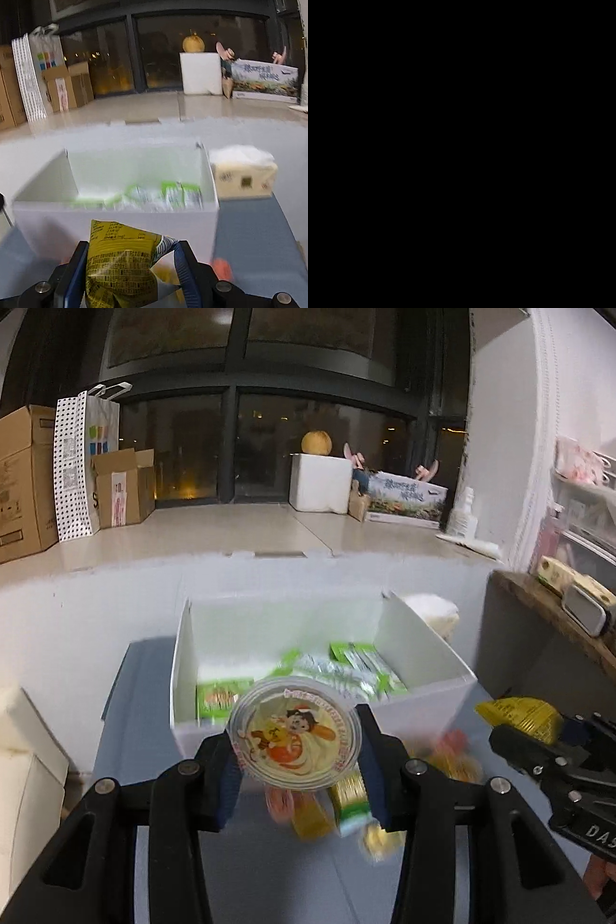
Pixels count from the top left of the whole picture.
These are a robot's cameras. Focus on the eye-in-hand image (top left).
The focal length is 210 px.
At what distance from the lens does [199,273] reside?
7.9 centimetres

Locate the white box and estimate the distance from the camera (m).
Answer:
[53, 225], 0.243 m

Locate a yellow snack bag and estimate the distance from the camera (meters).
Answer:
[124, 272], 0.083 meters

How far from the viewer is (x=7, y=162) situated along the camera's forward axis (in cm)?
62.4

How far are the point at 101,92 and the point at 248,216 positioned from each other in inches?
37.73

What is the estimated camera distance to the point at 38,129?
644mm

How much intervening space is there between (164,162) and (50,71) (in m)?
0.704

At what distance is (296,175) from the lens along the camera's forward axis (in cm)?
53.4

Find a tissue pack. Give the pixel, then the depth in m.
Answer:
(245, 178), 0.382 m

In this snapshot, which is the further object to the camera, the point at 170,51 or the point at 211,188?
the point at 170,51

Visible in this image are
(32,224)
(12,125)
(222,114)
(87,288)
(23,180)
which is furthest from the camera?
(12,125)

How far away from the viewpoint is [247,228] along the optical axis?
1.074 ft

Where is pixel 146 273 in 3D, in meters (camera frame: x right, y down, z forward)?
(-0.003, 0.054, 0.085)

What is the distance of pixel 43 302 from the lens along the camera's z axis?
53 millimetres

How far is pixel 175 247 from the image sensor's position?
10.9 cm

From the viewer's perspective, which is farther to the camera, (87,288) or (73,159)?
(73,159)

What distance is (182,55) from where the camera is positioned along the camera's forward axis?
0.790 metres

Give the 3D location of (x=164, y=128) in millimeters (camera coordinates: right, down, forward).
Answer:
(26, -66, 533)

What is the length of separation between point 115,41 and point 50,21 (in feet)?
1.331

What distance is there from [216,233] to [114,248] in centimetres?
27.8
